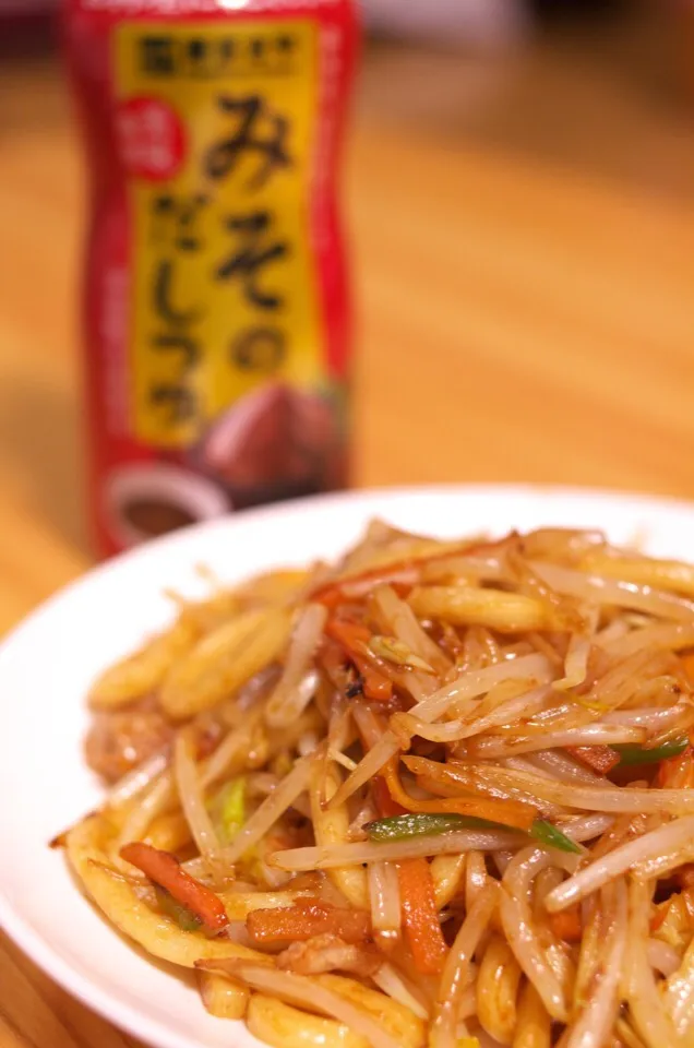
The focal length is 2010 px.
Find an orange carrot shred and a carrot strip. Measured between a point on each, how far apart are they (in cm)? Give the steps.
Orange carrot shred: at (308, 923), depth ≈ 38.3 cm
Carrot strip: at (393, 573), depth ≈ 43.2 cm
Offset in the image plane ≈ 6.8 cm
Depth offset = 43.2 - 38.3 = 4.9 cm
Total distance = sqrt(offset in the image plane^2 + depth offset^2) = sqrt(6.8^2 + 4.9^2) = 8.4 cm
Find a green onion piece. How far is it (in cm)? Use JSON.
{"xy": [459, 823], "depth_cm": 38.5}
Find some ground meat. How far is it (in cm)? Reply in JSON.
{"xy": [126, 738], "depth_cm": 43.8}
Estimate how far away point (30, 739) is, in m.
0.433
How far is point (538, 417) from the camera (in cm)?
67.6
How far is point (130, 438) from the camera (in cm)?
53.5
